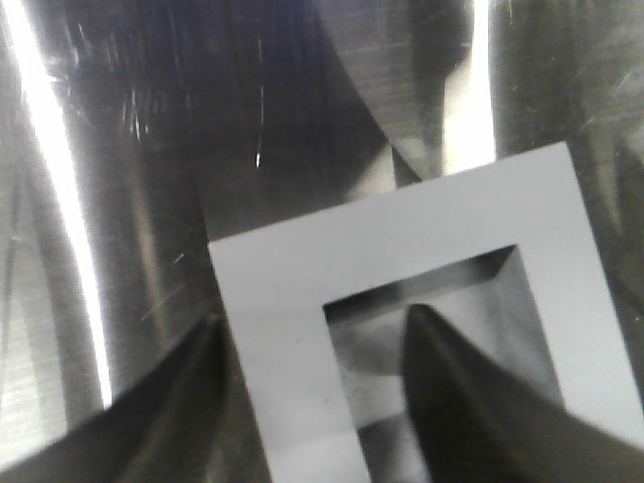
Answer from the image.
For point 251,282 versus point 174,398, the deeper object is point 251,282.
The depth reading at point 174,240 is 0.180 m.
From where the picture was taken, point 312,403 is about 0.111 m away.
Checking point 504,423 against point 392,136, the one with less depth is point 504,423.
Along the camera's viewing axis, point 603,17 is 0.215 m out.
